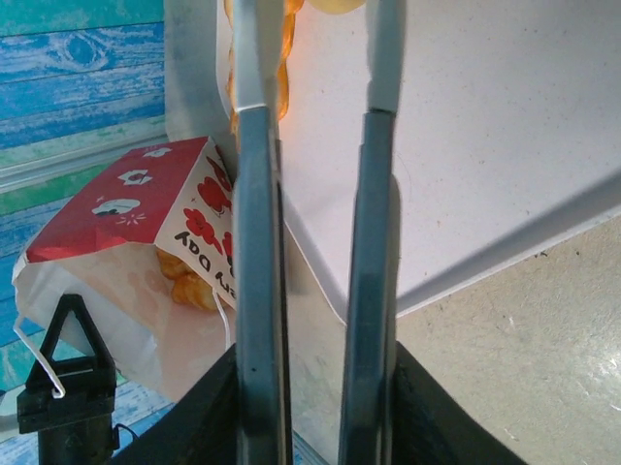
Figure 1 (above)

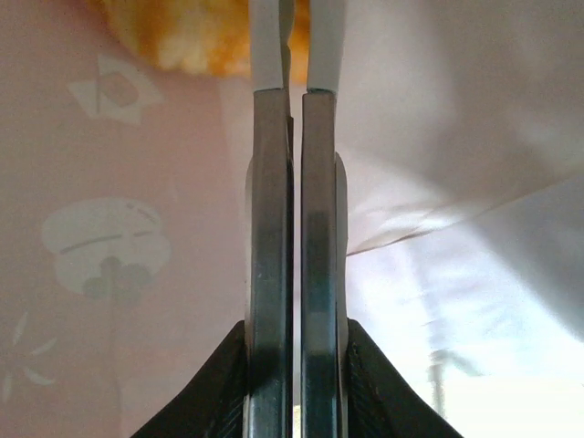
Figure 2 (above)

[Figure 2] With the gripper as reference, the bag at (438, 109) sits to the right.
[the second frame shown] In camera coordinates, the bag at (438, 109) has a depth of 15.5 cm.
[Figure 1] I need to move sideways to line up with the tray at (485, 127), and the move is 6.4 cm right.
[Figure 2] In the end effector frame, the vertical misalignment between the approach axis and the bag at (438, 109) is 4.3 cm up.
